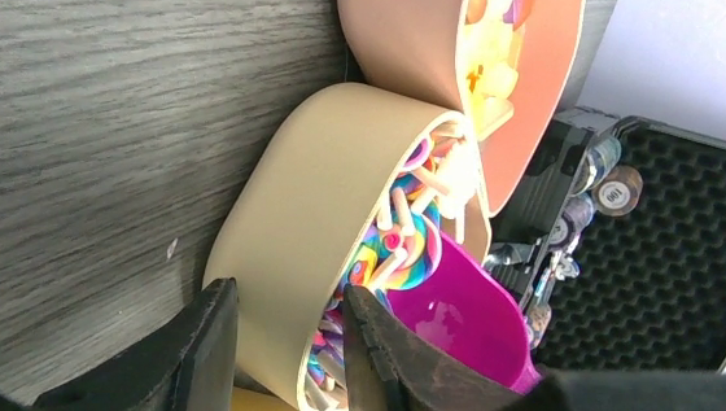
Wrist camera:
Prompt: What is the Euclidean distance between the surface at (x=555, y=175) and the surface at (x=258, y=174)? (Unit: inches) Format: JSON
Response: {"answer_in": 14.5}

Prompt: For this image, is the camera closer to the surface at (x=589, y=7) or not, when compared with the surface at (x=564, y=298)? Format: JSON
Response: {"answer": true}

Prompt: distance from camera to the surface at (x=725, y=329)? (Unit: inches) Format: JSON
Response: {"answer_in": 26.5}

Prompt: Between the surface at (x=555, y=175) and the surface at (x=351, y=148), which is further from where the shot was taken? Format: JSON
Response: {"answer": "surface at (x=555, y=175)"}

